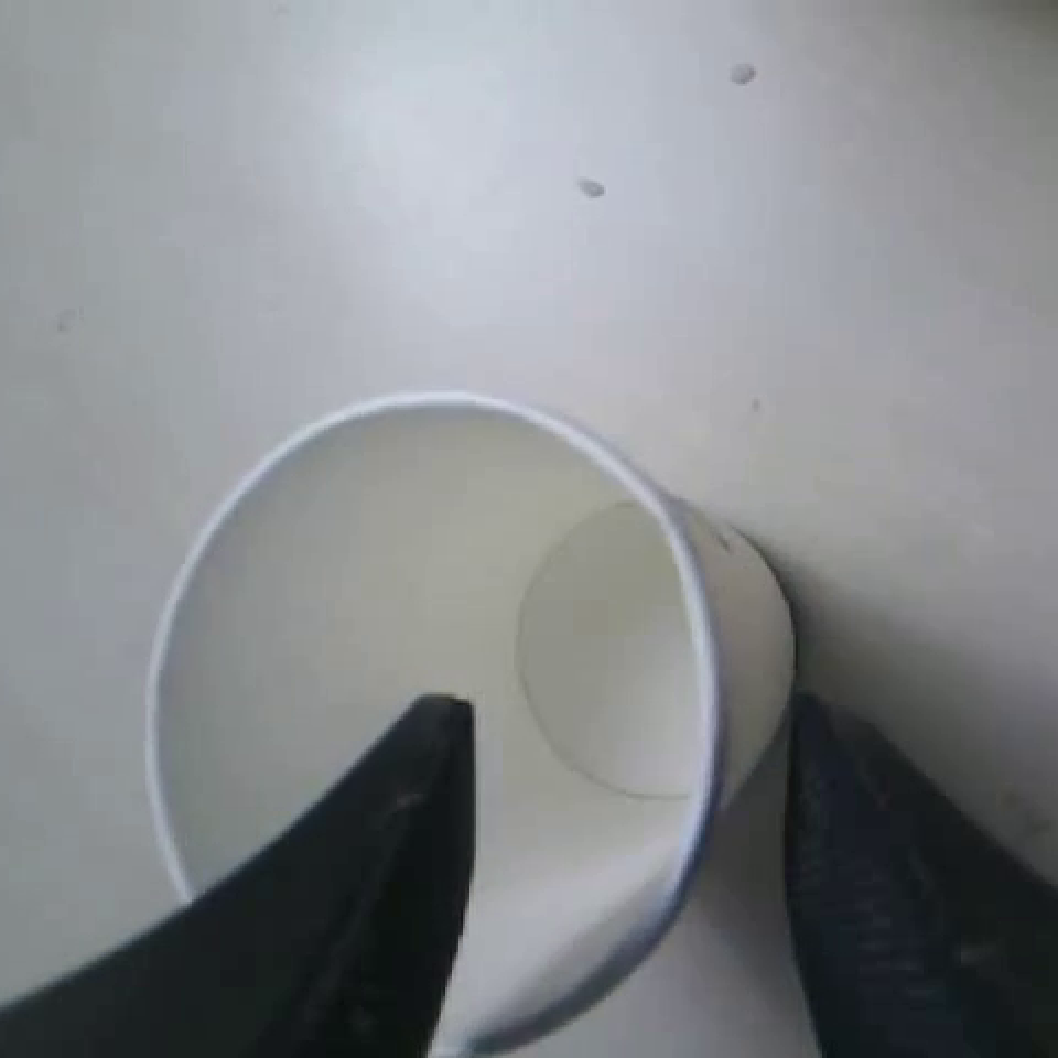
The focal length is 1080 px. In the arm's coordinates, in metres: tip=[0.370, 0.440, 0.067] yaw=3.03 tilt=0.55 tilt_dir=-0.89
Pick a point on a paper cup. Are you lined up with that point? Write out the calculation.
Paper cup: at (382, 596)
Spot straight below the gripper: (799, 678)
Offset right in the image: about -0.052 m
Offset up in the image: about 0.015 m
Image right, in the arm's axes = (cos(yaw), sin(yaw)) = (cos(3.03), sin(3.03)) = (-0.994, 0.111)
Image up, in the arm's axes = (-sin(yaw), cos(yaw)) = (-0.111, -0.994)
Move = offset right * image right + offset up * image up = -0.052 * (-0.994, 0.111) + 0.015 * (-0.111, -0.994) = (0.050, -0.021) m
Goal = tip + move = (0.370, 0.440) + (0.050, -0.021) = (0.420, 0.419) m
Length of the move = sqrt(0.050^2 + (-0.021)^2) = 0.054 m
Lined up (within 0.02 m)? 0.054 >= 0.02, so no
